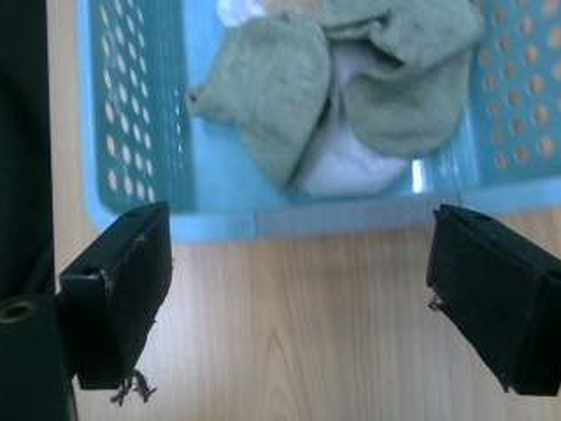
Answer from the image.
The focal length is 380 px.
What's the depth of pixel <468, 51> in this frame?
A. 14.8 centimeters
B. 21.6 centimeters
B

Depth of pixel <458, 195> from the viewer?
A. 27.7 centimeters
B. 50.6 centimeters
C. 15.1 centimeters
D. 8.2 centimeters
C

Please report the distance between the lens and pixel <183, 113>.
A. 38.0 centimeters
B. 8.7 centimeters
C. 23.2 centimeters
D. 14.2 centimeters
C

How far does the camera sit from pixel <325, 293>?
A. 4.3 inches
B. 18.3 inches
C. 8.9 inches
C

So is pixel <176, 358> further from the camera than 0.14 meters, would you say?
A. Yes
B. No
A

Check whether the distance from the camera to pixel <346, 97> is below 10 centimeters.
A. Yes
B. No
B

